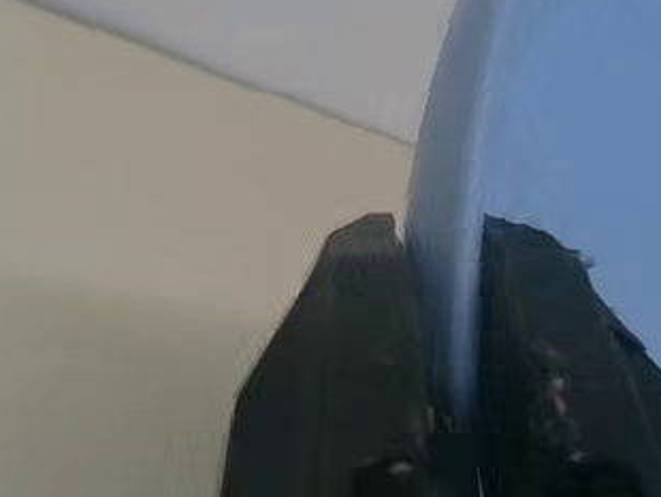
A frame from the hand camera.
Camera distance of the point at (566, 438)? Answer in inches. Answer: 2.5 in.
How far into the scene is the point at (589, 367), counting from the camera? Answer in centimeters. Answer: 6.8 cm.
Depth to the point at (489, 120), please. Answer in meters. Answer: 0.082 m.
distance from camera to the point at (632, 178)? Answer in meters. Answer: 0.147 m.
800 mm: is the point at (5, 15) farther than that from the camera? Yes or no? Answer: No.
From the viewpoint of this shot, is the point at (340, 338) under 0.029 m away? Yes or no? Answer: No.
